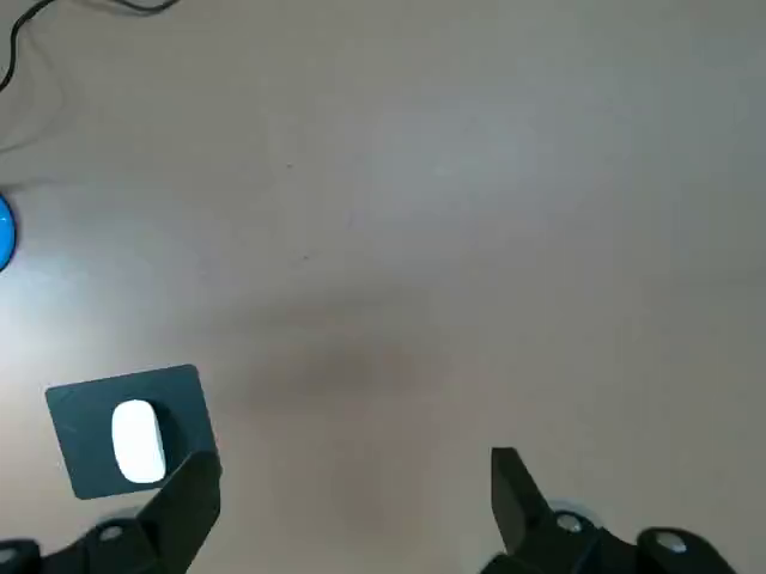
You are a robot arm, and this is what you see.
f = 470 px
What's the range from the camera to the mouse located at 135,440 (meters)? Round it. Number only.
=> 0.59
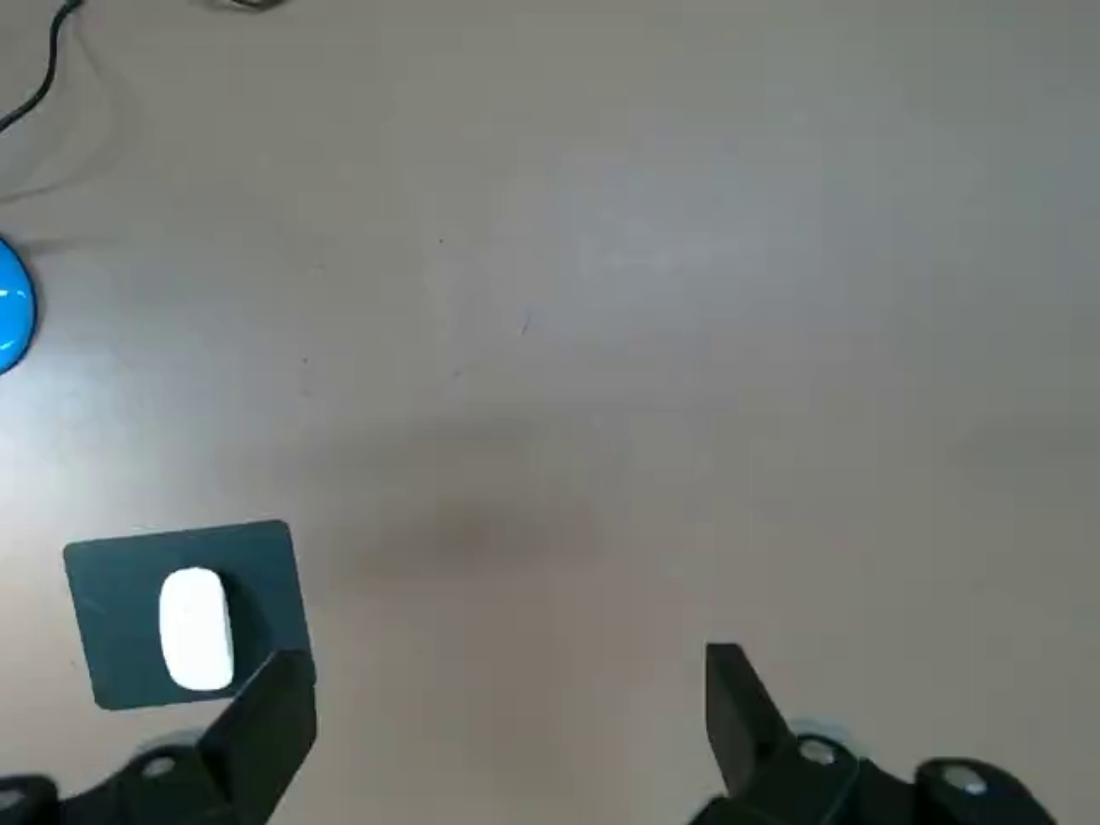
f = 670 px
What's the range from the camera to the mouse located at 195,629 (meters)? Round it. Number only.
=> 0.58
